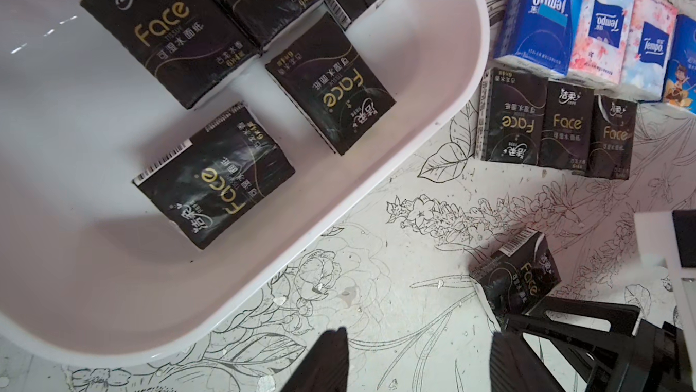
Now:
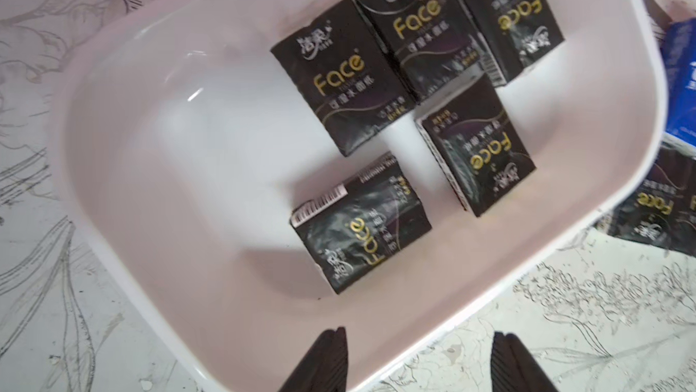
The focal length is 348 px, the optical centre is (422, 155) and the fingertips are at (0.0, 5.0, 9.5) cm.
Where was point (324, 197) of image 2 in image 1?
[169, 152]
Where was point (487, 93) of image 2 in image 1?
[330, 31]
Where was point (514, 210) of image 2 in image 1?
[376, 143]
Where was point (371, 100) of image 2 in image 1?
[204, 47]
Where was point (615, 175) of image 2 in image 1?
[453, 92]
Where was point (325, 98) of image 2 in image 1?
[151, 49]
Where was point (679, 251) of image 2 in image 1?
[552, 167]
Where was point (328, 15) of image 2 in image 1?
out of view
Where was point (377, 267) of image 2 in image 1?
[241, 217]
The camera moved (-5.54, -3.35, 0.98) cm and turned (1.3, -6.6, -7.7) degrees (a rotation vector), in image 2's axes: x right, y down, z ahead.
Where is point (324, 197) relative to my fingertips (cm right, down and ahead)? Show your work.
Same point in image 1: (169, 152)
Lens distortion: small
With the camera's turn undone = (169, 152) rotated by (-1.3, 6.6, 7.7) degrees = (228, 131)
Parallax in x = 228 - 324 = -96 px
Pixels from centre = 228 - 422 = -194 px
Depth = (focal length * move right - pixels from centre * move ahead) / parallax = (348 * (-5.54) - (-194) * 0.98) / (-96) = (-1927.92 - (-190.12)) / (-96) = -1737.8 / (-96) = 18.1 cm
Right of the camera: about -5.1 cm
Down from the camera: about 2.0 cm
Offset = (right, down, depth) - fingertips = (-5.1, 2.0, 18.1) - (0.0, 5.0, 9.5) = (-5.1, -3.0, 8.6) cm
If I closed now, would that point be between the fingertips? no
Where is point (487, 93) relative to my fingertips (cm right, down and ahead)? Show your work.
Same point in image 1: (330, 31)
Lens distortion: small
With the camera's turn undone = (330, 31) rotated by (-1.3, 6.6, 7.7) degrees = (388, 34)
Parallax in x = 388 - 487 = -99 px
Pixels from centre = 388 - 422 = -34 px
Depth = (focal length * move right - pixels from centre * move ahead) / parallax = (348 * (-5.54) - (-34) * 0.98) / (-99) = (-1927.92 - (-33.32)) / (-99) = -1894.6 / (-99) = 19.1 cm
Right of the camera: about 3.6 cm
Down from the camera: about -3.2 cm
Offset = (right, down, depth) - fingertips = (3.6, -3.2, 19.1) - (0.0, 5.0, 9.5) = (3.6, -8.2, 9.6) cm
If I closed now, would that point be between the fingertips? no
